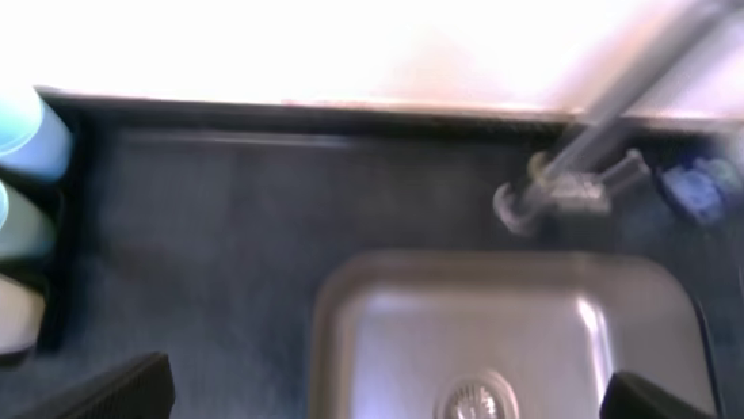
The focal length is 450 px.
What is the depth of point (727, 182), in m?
0.46
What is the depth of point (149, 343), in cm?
43.9
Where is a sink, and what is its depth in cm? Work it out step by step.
Pixel: (499, 335)
Edge pixels: (311, 360), (706, 360)
Apparent size = 706 - 311 = 395 px
Actual size ~ 42.3 cm
Depth = focal length * actual size / apparent size = 450 * 42.3 / 395 = 48.2 cm
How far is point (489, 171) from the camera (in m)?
0.52
